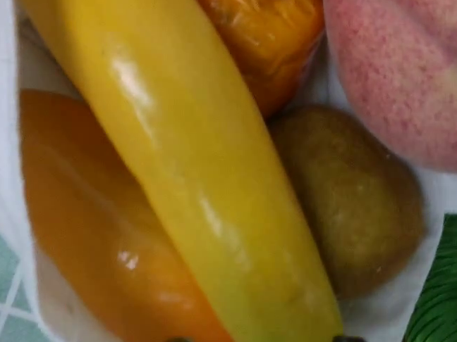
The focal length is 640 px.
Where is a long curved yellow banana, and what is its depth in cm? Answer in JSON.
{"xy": [125, 28], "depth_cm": 15.1}
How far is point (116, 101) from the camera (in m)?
0.15
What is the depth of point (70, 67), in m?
0.16
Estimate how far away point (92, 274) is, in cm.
18.3
